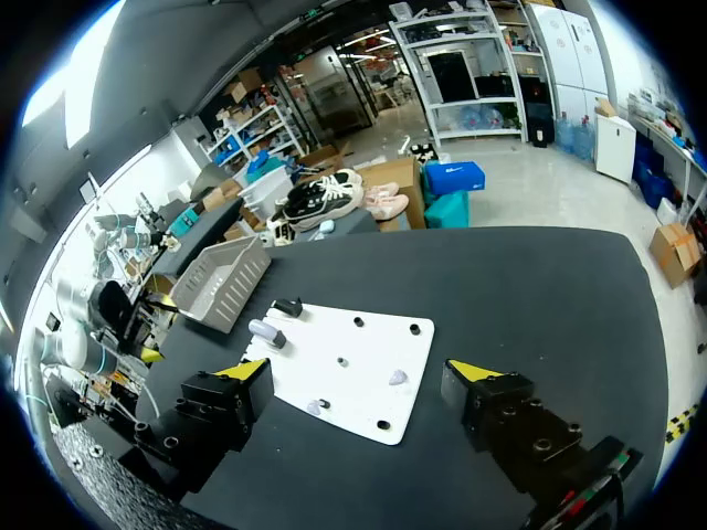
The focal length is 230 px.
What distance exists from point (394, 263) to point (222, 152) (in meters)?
4.86

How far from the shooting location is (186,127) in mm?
3183

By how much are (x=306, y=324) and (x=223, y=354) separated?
8.42 inches

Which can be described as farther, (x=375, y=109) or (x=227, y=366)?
(x=375, y=109)

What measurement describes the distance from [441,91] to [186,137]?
15.939 ft

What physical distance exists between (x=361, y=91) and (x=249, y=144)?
2687mm

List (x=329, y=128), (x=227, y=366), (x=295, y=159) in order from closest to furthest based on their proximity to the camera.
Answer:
(x=227, y=366)
(x=295, y=159)
(x=329, y=128)

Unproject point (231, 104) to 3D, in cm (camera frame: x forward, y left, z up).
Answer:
(283.0, 226.3, 308.4)

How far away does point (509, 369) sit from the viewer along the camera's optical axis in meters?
0.20

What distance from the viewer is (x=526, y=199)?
4.491ft

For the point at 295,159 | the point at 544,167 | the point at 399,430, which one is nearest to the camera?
the point at 399,430

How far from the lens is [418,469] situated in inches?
6.81

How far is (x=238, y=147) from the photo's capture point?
11.101 feet

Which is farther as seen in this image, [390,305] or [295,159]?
[295,159]

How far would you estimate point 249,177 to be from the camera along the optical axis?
2.38 metres

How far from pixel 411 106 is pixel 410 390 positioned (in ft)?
18.54

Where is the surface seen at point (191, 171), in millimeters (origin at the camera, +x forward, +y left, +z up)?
(3659, 3561, 2256)

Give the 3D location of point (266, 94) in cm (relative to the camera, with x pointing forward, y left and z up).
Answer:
(239.0, 131.8, 263.3)

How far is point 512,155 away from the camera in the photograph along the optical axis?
182.7 centimetres

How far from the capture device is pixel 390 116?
14.129 feet

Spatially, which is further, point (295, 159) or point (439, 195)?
point (295, 159)

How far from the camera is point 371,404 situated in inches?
9.34

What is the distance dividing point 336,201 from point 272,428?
0.70m
